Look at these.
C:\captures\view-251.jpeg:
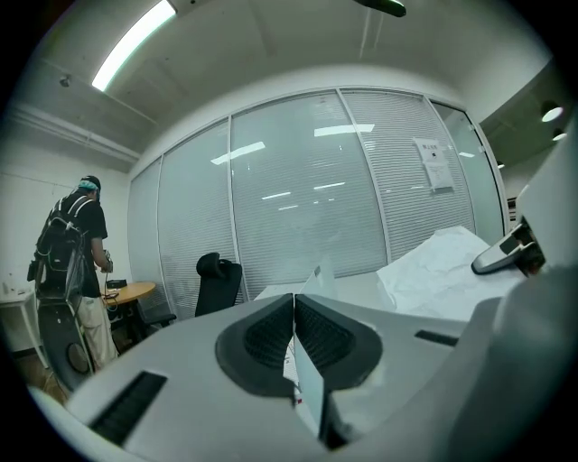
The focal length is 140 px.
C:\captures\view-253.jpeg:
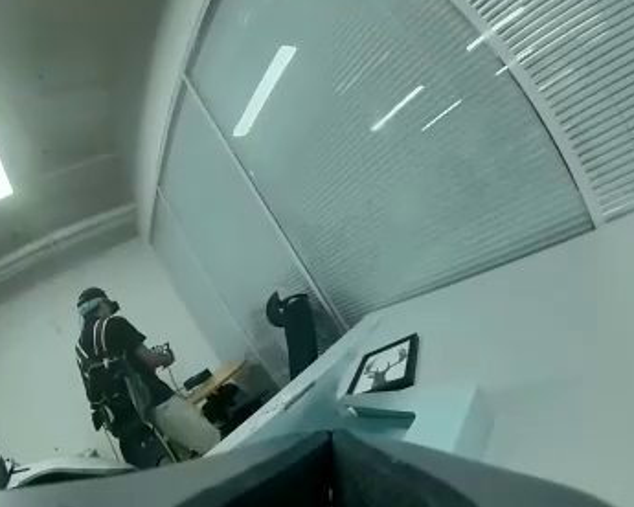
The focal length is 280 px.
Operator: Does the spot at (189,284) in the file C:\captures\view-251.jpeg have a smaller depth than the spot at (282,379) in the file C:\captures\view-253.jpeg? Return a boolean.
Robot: true
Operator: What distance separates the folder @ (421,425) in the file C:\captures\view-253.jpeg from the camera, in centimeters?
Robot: roughly 23.2 cm
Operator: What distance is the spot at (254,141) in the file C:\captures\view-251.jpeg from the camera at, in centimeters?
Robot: roughly 102.7 cm
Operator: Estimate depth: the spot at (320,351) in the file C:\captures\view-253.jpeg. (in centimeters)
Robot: roughly 147.1 cm
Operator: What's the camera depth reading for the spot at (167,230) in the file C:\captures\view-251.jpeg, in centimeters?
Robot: roughly 116.6 cm
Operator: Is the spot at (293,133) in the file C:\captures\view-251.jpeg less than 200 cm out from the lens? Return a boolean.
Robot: true
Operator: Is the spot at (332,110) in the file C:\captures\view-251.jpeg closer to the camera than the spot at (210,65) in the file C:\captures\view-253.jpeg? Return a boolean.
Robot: true
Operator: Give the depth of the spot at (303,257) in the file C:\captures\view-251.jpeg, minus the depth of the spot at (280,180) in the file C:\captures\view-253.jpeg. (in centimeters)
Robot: -30.7 cm
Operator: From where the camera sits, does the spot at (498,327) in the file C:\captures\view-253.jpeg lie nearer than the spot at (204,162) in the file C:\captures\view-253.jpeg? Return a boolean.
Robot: true
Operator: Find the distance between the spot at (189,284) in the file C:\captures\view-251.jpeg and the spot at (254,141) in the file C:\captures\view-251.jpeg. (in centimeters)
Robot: roughly 146.4 cm
